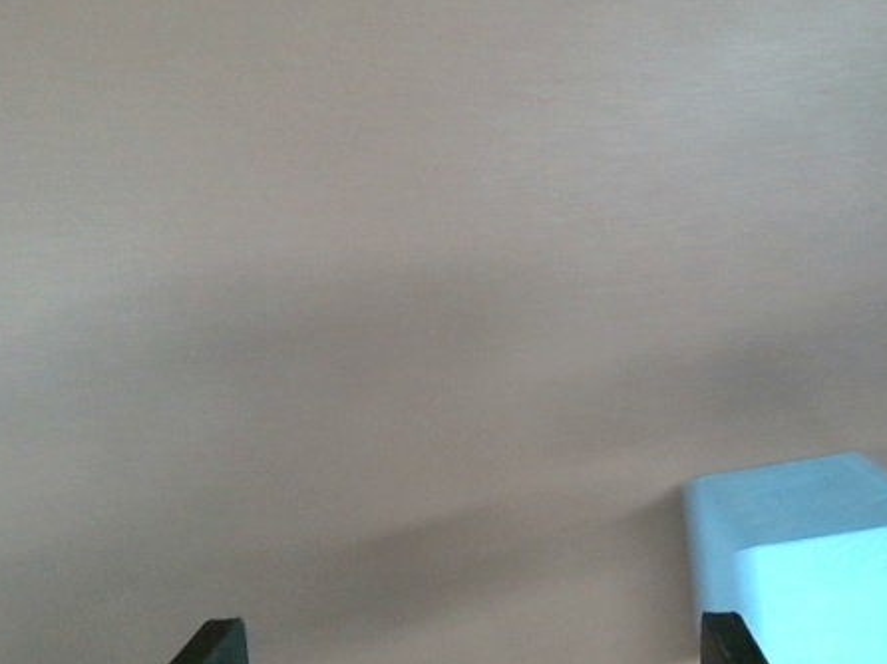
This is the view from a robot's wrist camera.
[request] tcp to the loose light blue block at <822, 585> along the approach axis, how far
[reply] 58mm
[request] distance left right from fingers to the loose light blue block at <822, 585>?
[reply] right 98mm
